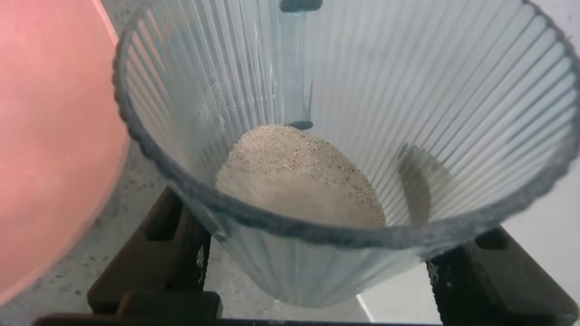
Compute the depth of point (x=526, y=263) in camera coordinates. Answer: 72mm
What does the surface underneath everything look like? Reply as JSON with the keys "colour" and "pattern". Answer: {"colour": "grey", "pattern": "speckled"}
Is the bowl at pixel (x=54, y=136) nearer to the camera than point (x=561, y=255), or the other way round? Answer: The bowl at pixel (x=54, y=136)
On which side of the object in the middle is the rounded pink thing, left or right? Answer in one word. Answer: Left
I'm wondering how far point (x=31, y=139) is from the bowl at pixel (x=54, y=136). Answer: 10mm
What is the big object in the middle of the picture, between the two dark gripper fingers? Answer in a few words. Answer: a clear ribbed cup or bowl
Has point (x=82, y=172) got more than 200mm of space between it and the camera? True or false? Answer: False
